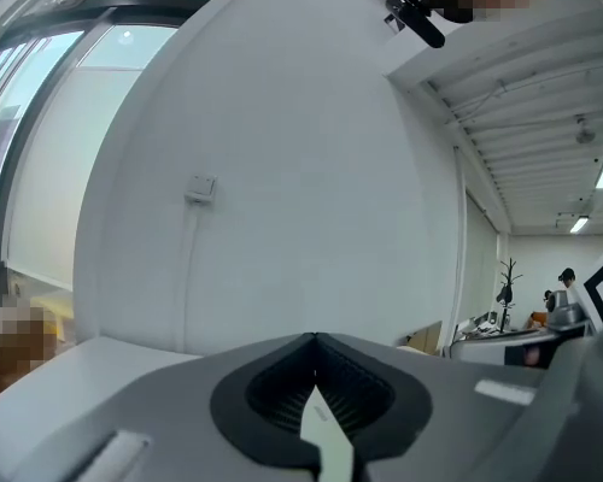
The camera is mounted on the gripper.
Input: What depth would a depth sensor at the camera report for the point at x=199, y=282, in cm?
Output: 51.3 centimeters
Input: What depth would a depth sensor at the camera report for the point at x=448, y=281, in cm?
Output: 121.2 centimeters
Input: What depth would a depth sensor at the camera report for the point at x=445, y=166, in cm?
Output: 131.7 centimeters
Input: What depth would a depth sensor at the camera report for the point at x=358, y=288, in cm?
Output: 76.0 centimeters
